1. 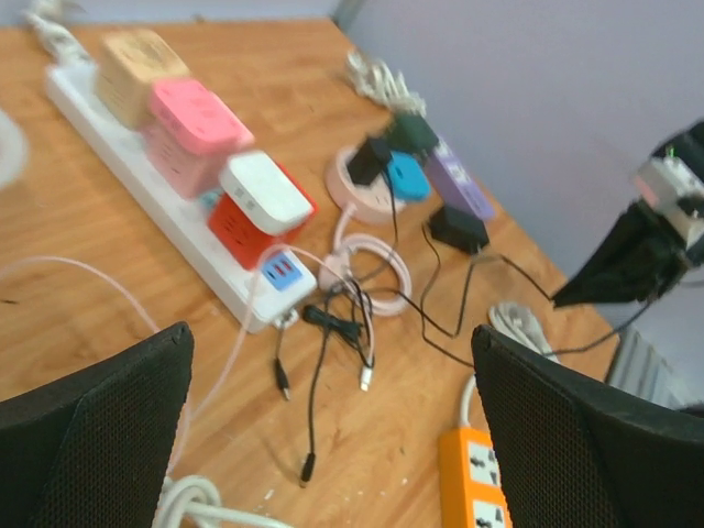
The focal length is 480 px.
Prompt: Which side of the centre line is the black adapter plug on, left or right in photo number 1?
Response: Right.

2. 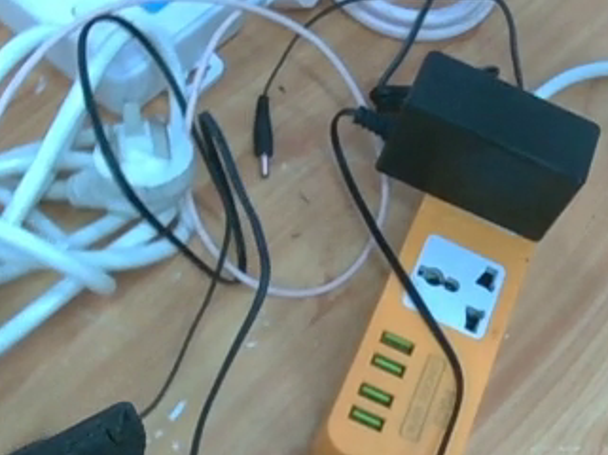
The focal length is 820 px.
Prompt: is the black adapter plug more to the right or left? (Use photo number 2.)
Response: Right.

